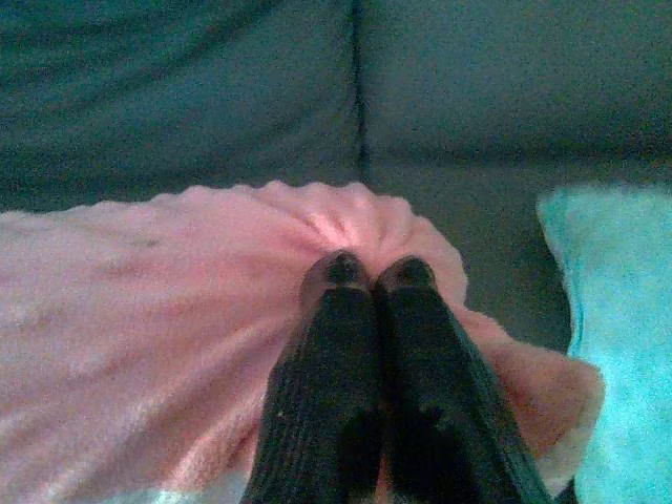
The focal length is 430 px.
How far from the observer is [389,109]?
0.415 meters

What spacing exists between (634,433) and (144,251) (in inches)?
10.11

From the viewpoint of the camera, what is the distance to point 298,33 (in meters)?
0.379

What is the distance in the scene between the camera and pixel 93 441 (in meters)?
0.075

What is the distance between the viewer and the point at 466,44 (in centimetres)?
37.9

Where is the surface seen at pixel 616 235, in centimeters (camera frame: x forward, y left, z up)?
(27.4, -18.3, 0.8)

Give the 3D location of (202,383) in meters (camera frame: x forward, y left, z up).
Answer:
(0.083, 0.026, -0.027)

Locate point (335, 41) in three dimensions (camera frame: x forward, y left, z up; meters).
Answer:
(0.397, 0.000, 0.194)

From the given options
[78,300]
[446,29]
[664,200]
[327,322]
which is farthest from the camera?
[446,29]

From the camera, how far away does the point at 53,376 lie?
0.280ft

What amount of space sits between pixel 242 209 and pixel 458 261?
0.065 meters

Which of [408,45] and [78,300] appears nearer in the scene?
[78,300]

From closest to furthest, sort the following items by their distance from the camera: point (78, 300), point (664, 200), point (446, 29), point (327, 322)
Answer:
point (327, 322)
point (78, 300)
point (664, 200)
point (446, 29)

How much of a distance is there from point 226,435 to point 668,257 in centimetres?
27.9

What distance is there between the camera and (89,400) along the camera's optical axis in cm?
8.0

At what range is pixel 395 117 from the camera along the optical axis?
416 mm

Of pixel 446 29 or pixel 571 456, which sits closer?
pixel 571 456

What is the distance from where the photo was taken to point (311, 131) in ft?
1.362

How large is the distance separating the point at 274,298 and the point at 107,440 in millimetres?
44

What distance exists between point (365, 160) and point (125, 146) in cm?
23.0

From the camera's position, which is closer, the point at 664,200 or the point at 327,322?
the point at 327,322

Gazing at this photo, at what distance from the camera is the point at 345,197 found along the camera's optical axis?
12.3 cm

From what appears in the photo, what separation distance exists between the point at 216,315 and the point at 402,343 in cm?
5.1
